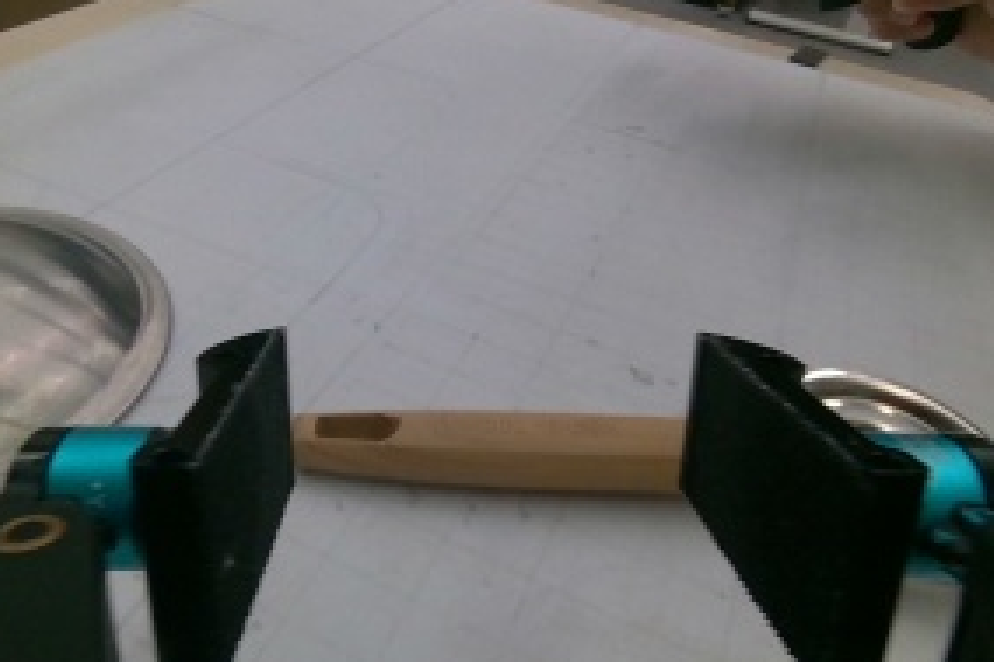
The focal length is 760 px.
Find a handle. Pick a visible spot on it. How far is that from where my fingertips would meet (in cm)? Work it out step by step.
Where the fingertips would meet: at (481, 400), depth ≈ 11.4 cm
Handle: at (498, 450), depth ≈ 20.0 cm
Ahead = object depth − fingertip depth = 20.0 − 11.4 = 8.6 cm
Right of the fingertips ≈ 1.2 cm
Down from the fingertips ≈ 1.9 cm
Straight-line distance = √(ahead² + right² + down²) = √(8.6² + 1.2² + 1.9²) = 8.9 cm
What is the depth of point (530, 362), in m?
0.252
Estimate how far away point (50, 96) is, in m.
0.364
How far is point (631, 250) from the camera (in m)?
0.312
